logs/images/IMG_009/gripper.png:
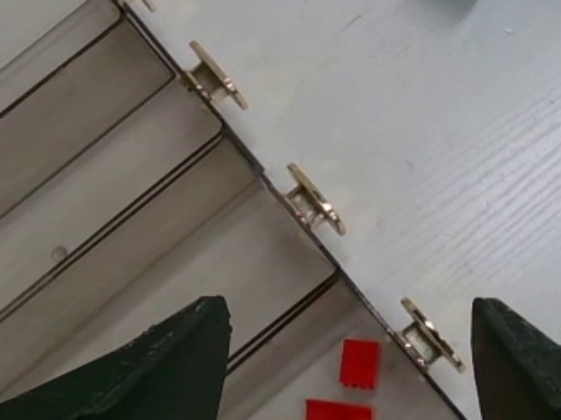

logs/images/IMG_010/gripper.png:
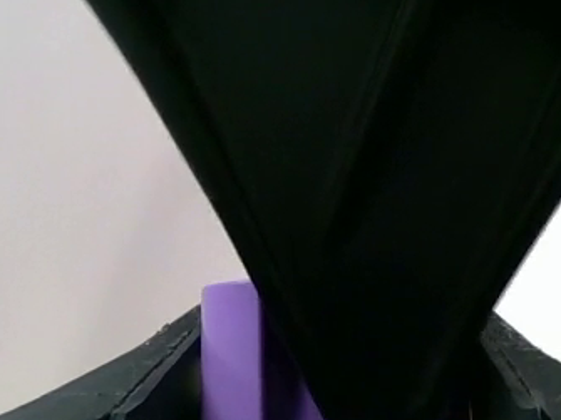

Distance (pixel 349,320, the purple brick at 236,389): 21 mm
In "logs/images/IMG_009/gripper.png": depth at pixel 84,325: 345 mm
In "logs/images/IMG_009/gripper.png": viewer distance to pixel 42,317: 352 mm
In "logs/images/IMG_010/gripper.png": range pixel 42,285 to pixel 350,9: 505 mm
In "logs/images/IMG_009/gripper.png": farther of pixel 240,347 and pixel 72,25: Pixel 72,25
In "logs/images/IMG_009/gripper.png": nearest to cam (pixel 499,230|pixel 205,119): Pixel 499,230
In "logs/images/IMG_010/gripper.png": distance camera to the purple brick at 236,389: 96 mm
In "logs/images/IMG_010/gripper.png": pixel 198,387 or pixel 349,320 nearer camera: Pixel 349,320
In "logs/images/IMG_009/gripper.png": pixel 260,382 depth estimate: 314 mm
